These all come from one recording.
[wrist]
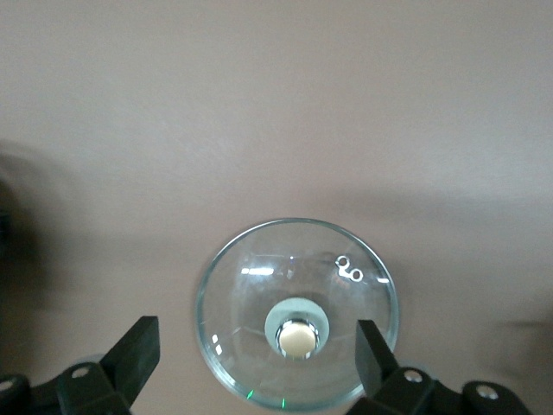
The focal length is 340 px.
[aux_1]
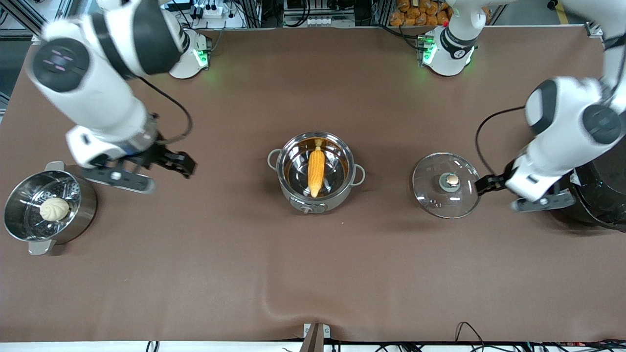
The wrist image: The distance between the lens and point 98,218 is 15.6 in.
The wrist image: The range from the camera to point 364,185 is 15.2 in.
